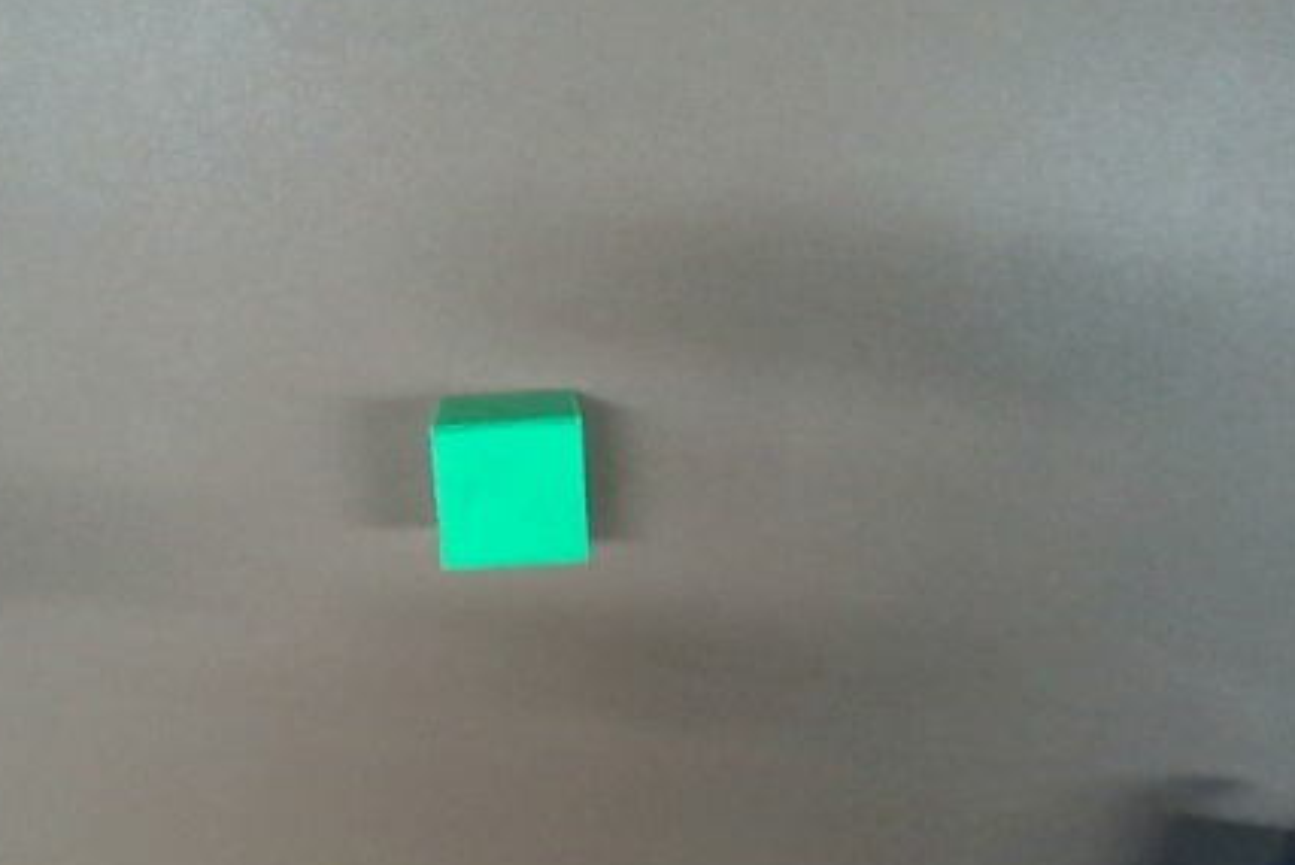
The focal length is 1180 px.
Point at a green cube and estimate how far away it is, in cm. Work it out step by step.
Position in the image: (511, 487)
Endpoints: (504, 396), (516, 565)
Size in pixels = √((516 - 504)² + (565 - 396)²) = 169 px
True size ≈ 3.9 cm
Distance from the camera = focal length · true size / size in pixels = 1180 · 3.9 / 169 = 27.2 cm
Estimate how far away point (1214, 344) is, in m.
0.27
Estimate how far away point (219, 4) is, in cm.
24.9
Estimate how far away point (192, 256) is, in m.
0.27
